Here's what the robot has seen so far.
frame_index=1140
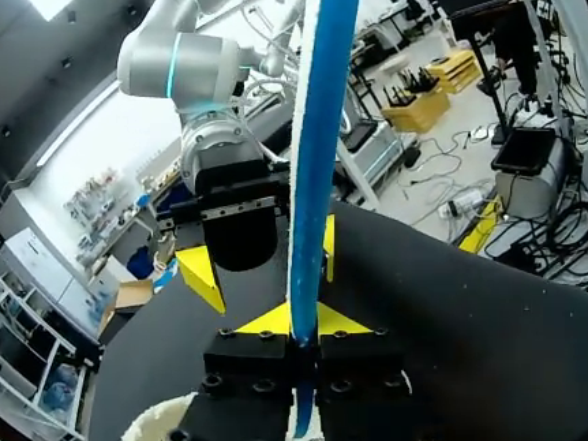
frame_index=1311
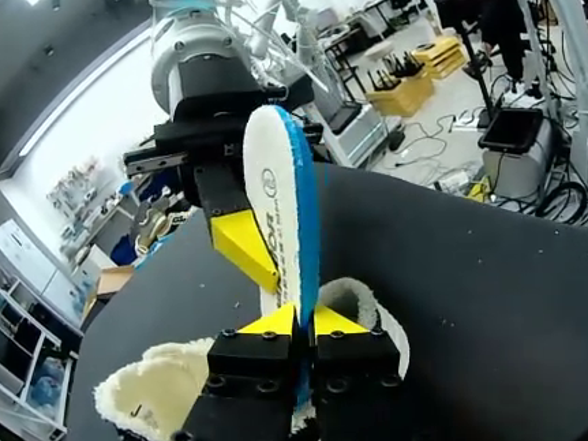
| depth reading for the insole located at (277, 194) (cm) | 10 |
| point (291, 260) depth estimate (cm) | 10 |
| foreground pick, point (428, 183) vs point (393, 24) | point (428, 183) |
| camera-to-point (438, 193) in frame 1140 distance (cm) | 144 |
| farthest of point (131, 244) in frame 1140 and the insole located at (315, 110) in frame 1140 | point (131, 244) in frame 1140 |
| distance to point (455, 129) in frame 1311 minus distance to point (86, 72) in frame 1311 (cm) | -144 |
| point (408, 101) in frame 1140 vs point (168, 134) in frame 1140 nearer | point (408, 101) in frame 1140 |
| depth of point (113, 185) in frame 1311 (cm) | 393 |
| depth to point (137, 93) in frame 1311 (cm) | 371 |
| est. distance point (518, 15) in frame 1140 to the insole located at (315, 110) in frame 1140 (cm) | 148 |
